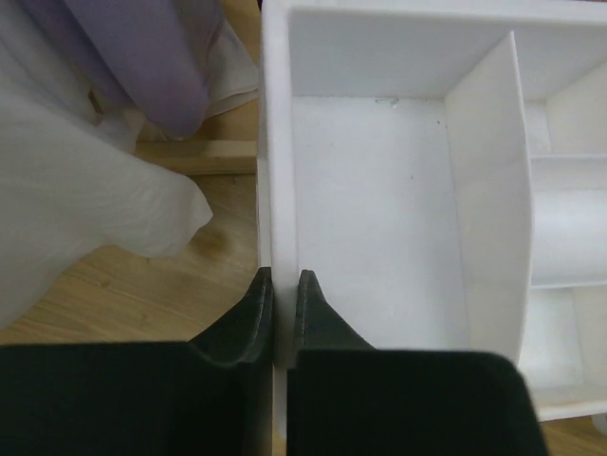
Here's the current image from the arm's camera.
The spot at pixel 326,108 appears at a camera distance of 20.2 cm.
The depth at the spot at pixel 186,281 is 36.4 cm.
The depth of the spot at pixel 311,322 is 9.1 cm.
